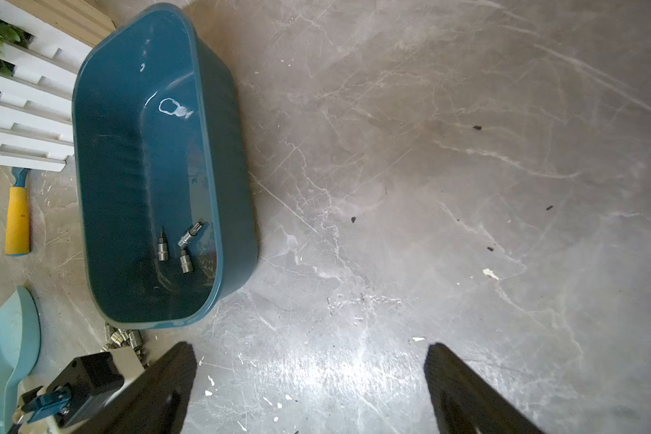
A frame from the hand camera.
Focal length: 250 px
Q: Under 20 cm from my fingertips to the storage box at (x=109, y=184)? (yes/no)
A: no
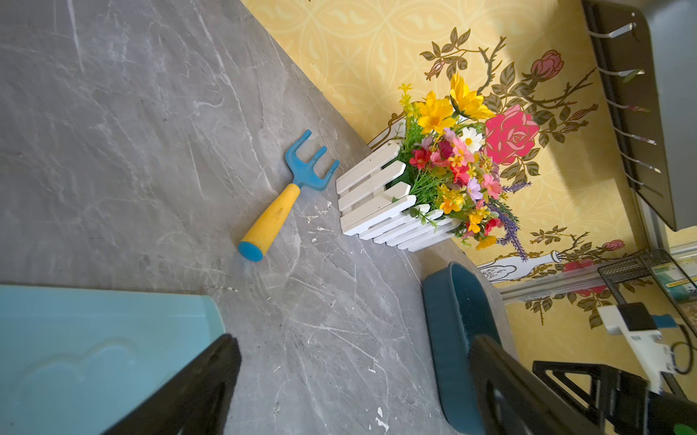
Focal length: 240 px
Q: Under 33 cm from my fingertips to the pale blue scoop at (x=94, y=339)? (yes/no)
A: yes
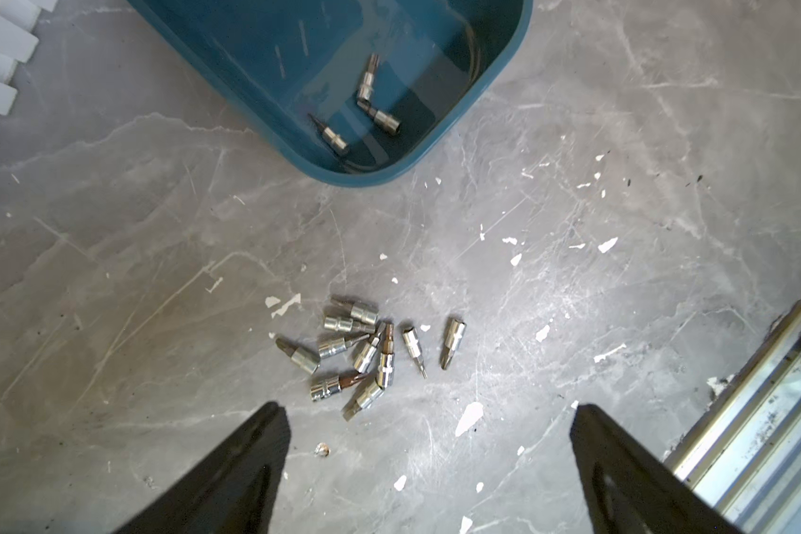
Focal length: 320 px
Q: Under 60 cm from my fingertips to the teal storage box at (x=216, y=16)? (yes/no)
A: yes
